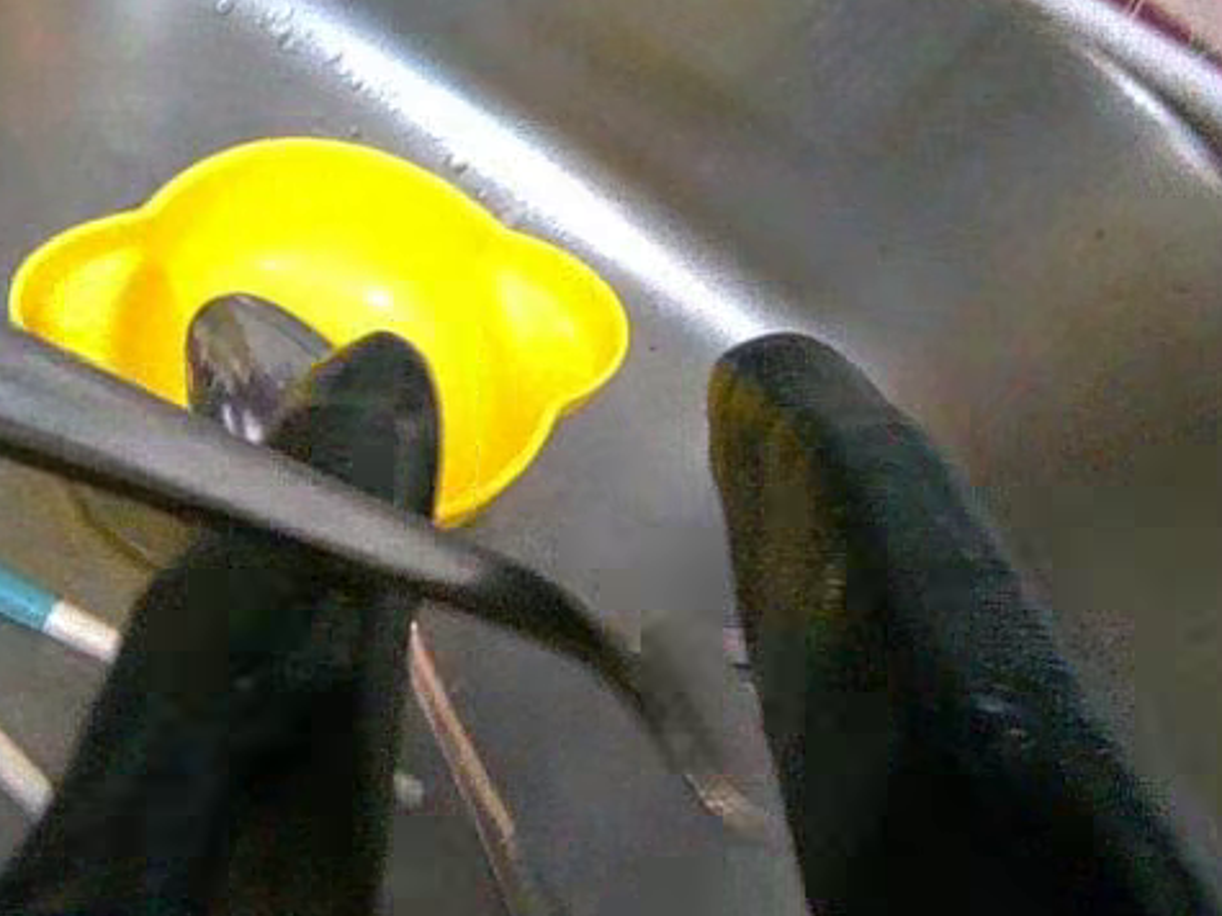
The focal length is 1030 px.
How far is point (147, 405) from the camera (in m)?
0.06
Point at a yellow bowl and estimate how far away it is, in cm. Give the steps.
Location: (328, 304)
Endpoints: (128, 208), (573, 409)
Apparent size = √((573 − 128)² + (409 − 208)²) = 488 px
Real size ≈ 11.1 cm
Distance from the camera = focal length × real size ÷ apparent size = 1030 × 11.1 ÷ 488 = 23.4 cm
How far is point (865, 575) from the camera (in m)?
0.07
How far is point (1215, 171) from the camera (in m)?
0.25
